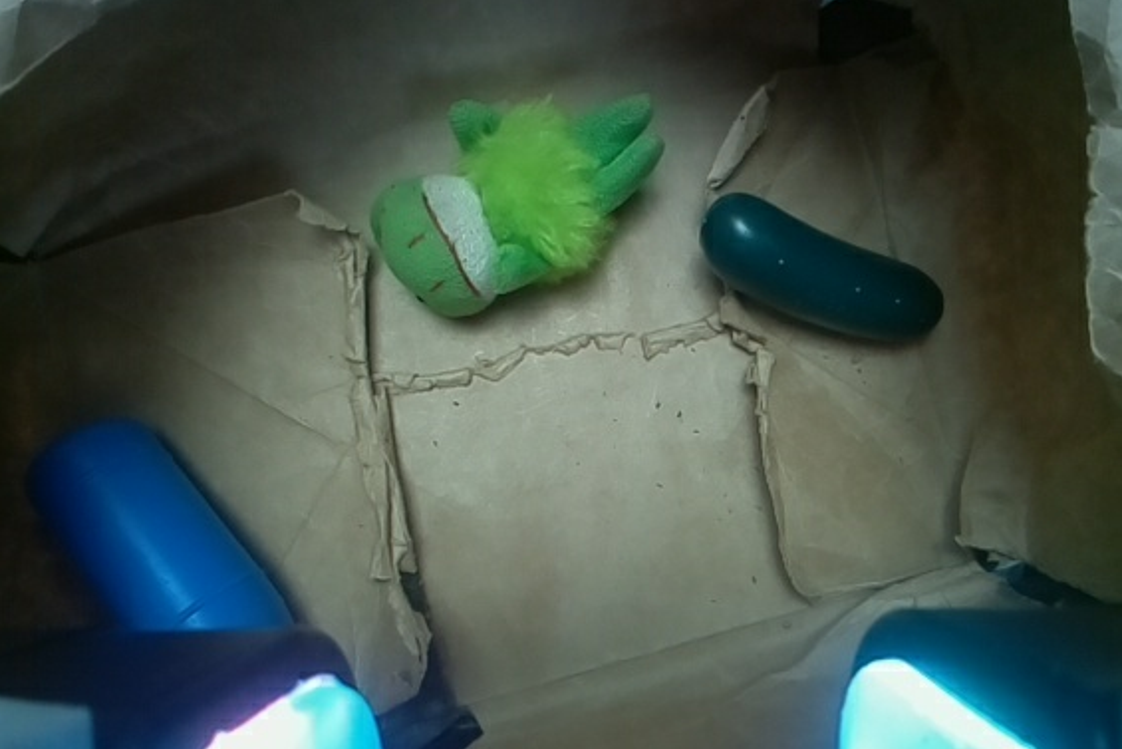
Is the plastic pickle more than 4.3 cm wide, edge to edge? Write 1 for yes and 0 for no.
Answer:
0
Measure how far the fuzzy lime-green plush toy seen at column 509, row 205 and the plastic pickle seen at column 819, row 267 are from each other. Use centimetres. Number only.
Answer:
7.9
